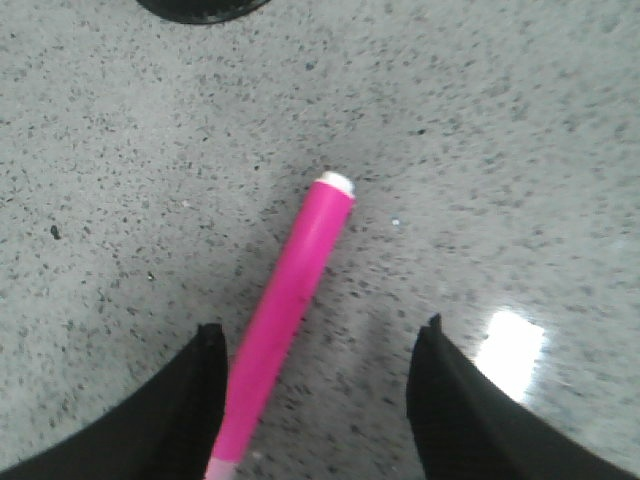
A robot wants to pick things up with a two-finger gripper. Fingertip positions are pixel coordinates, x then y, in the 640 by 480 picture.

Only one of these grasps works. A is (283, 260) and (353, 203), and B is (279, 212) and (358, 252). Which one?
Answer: B

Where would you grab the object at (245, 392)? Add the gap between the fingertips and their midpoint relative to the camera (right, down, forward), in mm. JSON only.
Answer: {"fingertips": [[237, 287], [335, 330]], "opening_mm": 38, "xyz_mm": [-12, 30, 170]}

